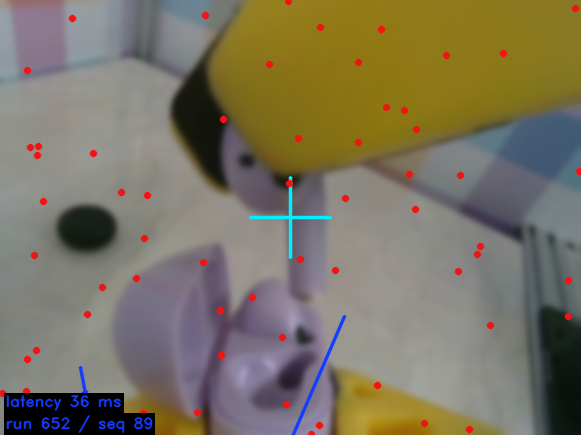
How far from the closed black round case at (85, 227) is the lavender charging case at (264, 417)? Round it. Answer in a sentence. The distance separating the lavender charging case at (264, 417) and the closed black round case at (85, 227) is roughly 0.34 meters.
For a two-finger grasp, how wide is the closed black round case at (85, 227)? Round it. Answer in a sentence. The physical width of the closed black round case at (85, 227) comes out to 0.05 meters.
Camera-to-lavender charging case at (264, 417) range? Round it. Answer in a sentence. Relative to the camera, the lavender charging case at (264, 417) sits at a depth of 0.06 meters.
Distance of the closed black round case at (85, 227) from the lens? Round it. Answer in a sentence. The camera is separated from the closed black round case at (85, 227) by 0.36 meters.
